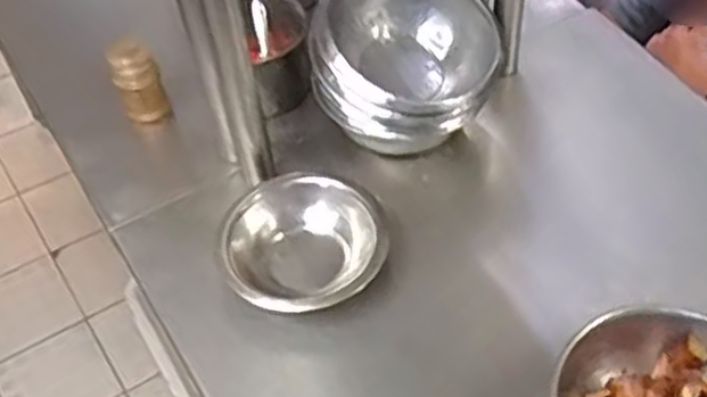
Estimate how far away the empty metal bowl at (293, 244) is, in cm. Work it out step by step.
Opposite edges: (219, 243), (389, 243)
True size ≈ 15.4 cm
Apparent size = 389 - 219 = 170 px
Focal length ≈ 860 px
Distance from the camera = focal length · true size / apparent size = 860 · 15.4 / 170 = 77.9 cm
